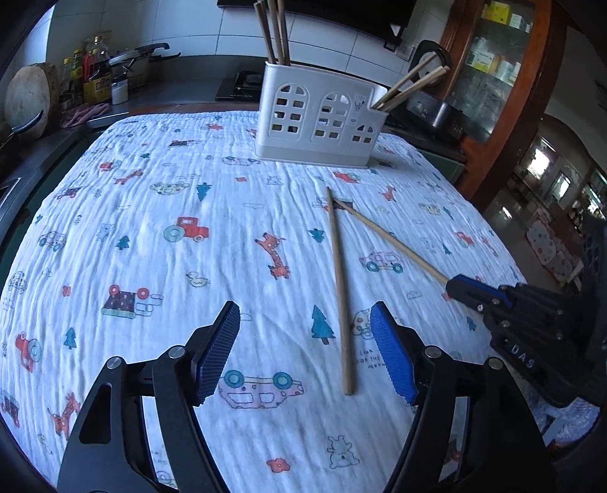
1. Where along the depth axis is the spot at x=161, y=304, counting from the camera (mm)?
~149 millimetres
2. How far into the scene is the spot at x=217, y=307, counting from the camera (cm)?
~16.1 centimetres
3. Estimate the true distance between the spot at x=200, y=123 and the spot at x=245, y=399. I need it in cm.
~45.5 centimetres
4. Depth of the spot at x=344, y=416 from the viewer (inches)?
~4.9 inches
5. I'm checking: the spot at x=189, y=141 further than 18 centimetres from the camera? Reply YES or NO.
YES
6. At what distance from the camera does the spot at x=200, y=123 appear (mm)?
~379 millimetres
